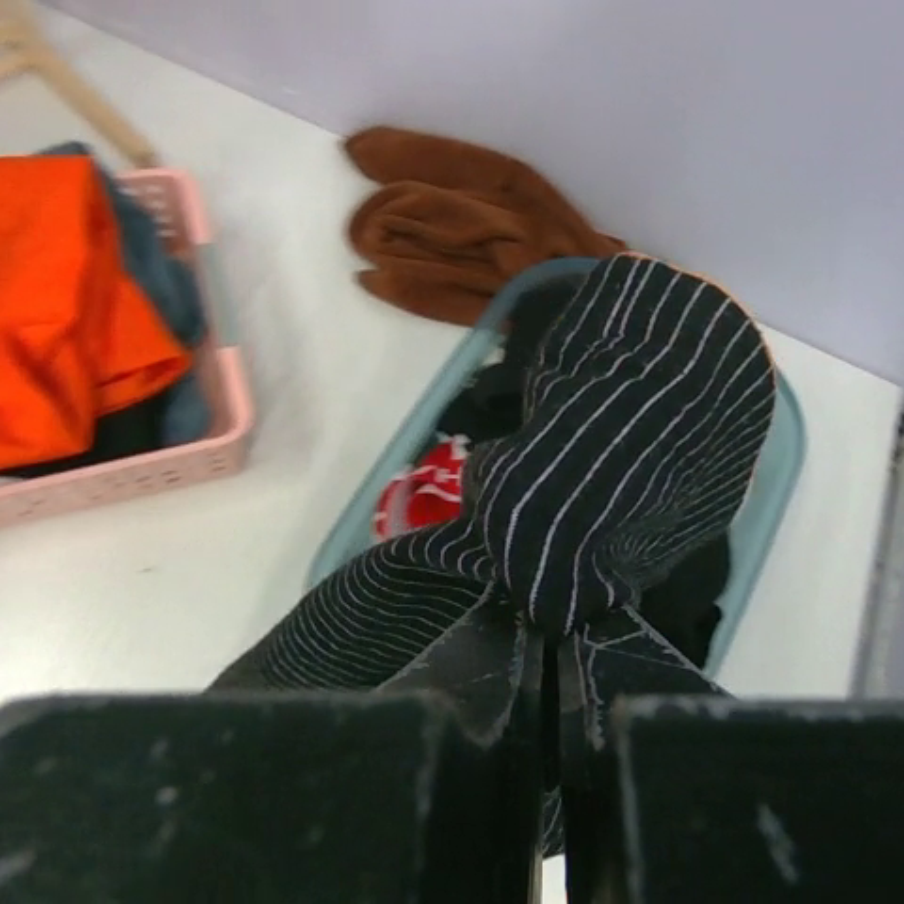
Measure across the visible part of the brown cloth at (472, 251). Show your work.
Physical span: about 14.0 cm
Endpoints: (459, 322), (493, 151)
Apparent span = sqrt((493 - 459)^2 + (322 - 151)^2) = 174 px
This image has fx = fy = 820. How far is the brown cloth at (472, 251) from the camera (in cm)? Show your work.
Depth = focal length * physical span / apparent span = 820 * 14.0 / 174 = 66.0 cm
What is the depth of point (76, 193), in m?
0.494
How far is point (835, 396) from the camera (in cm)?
72.7
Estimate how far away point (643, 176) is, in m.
0.636
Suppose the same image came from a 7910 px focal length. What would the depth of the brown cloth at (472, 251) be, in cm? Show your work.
Depth = focal length * physical span / apparent span = 7910 * 14.0 / 174 = 636.4 cm
